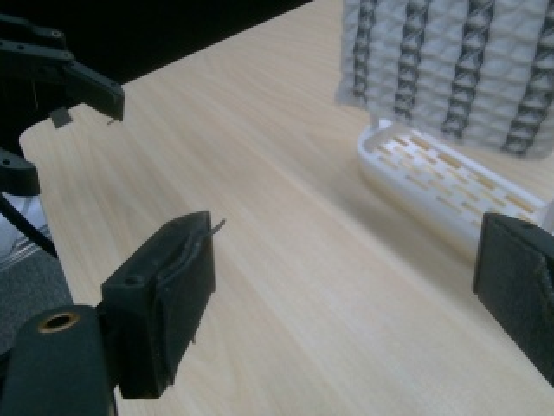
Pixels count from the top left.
how far away is the cloth near (489, 59) from the camera in this shot
(in mm)
173
More than 700 millimeters between the camera and the point at (250, 66)?
No.
I want to know how far the point at (551, 52) is from the camera. (in mm)
151
Can you estimate how far the point at (551, 52) is from the cloth near (489, 59) (mm)?
27
How far off is the point at (440, 165) from the point at (371, 139) (mm)?
60
Compute the depth of the point at (393, 274) in camera coordinates. (in mm)
248
Which is the far one, the point at (440, 165) or the point at (542, 385)?
point at (440, 165)
What's the distance from my viewpoint to the point at (371, 139) (mm)?
313
